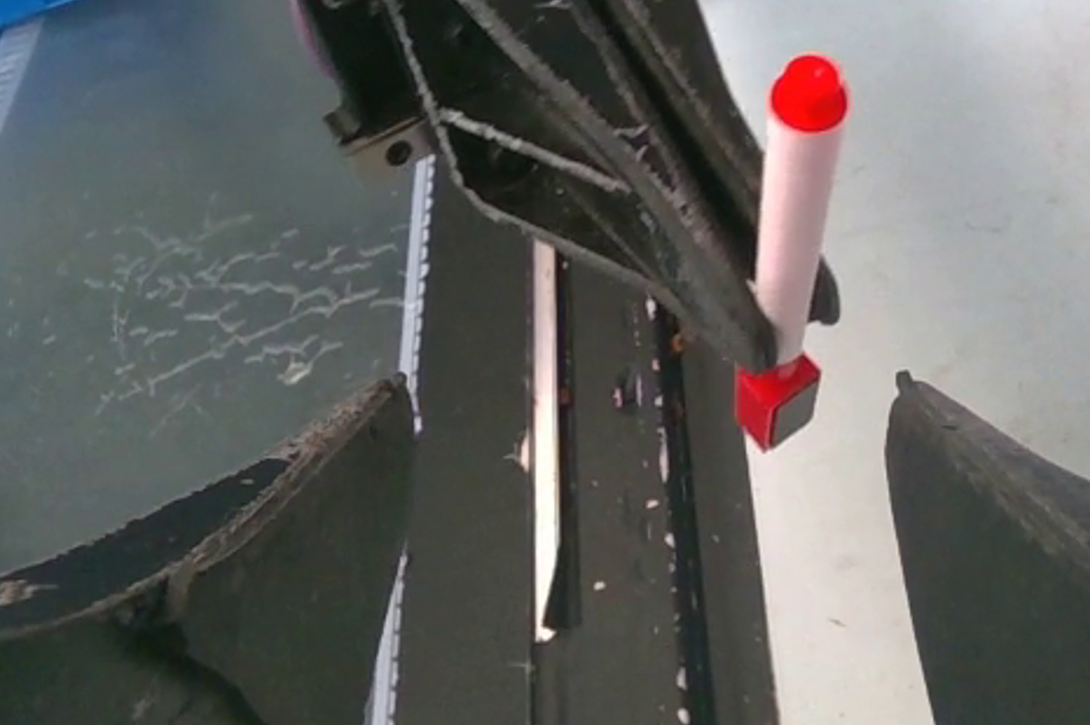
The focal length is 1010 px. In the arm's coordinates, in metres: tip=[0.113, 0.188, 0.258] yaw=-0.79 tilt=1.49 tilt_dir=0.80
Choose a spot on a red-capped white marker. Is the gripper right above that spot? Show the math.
Red-capped white marker: pixel (808, 97)
Going straight down, the gripper lands at: (868, 718)
Error right in the picture ≈ 0.032 m, ignoring height (the point only appears left of the landing spot because of the viewpoint)
Error up in the picture ≈ 0.016 m
Picture right, in the arm's axes = (cos(yaw), sin(yaw)) = (cos(-0.79), sin(-0.79)) = (0.704, -0.710)
Picture up, in the arm's axes = (-sin(yaw), cos(yaw)) = (0.710, 0.704)
Move = error right × picture right + error up × picture up = 0.032 × (0.704, -0.710) + 0.016 × (0.710, 0.704) = (0.034, -0.011) m
New position = tip + move = (0.113, 0.188) + (0.034, -0.011) = (0.147, 0.177) m
Distance to move = √(0.034² + (-0.011)²) = 0.036 m
Lined up (within 0.02 m)? 0.036 ≥ 0.02, so no
